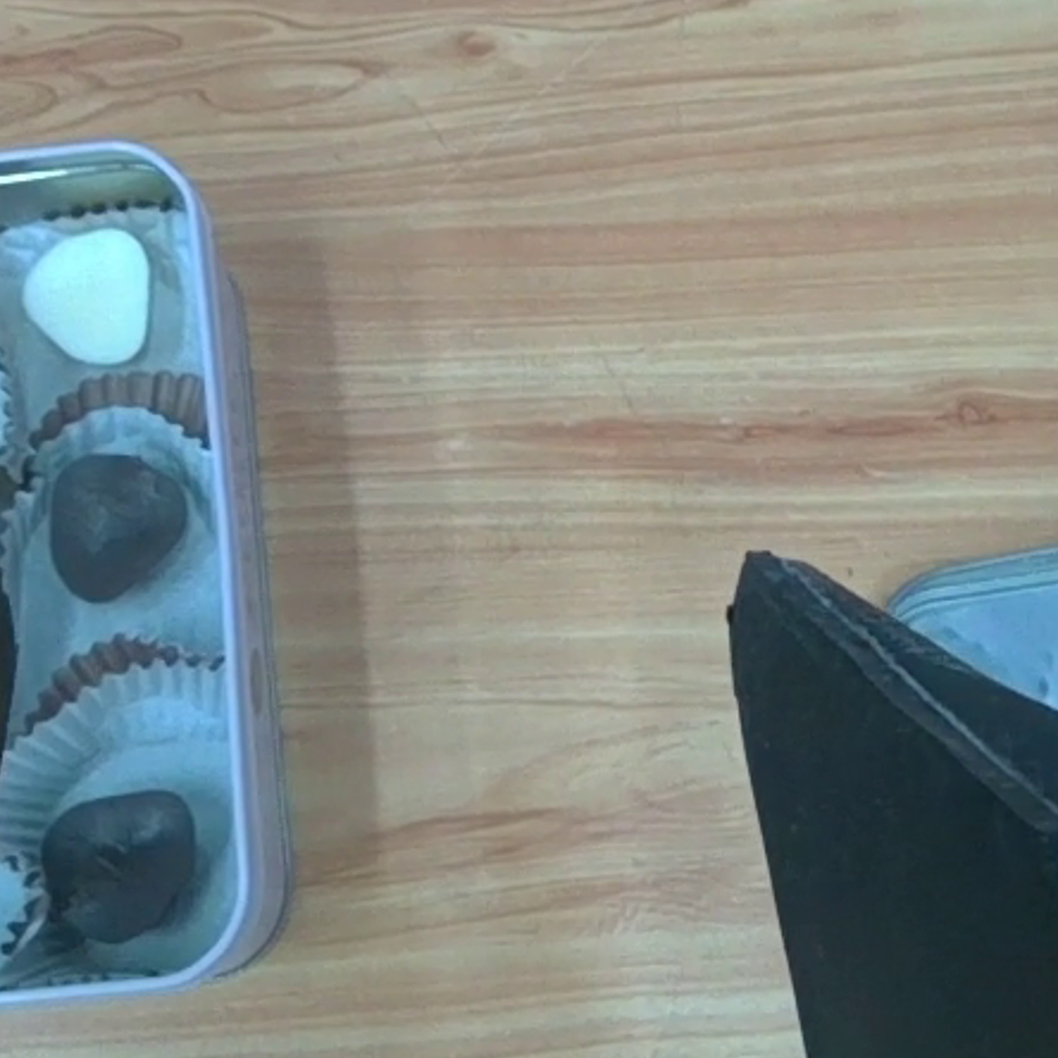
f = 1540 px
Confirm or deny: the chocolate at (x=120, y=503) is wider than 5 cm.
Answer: no
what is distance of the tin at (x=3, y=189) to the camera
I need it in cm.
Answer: 36 cm
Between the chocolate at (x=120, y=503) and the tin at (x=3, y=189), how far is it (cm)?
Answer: 8 cm
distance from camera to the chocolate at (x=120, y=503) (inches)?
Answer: 14 in
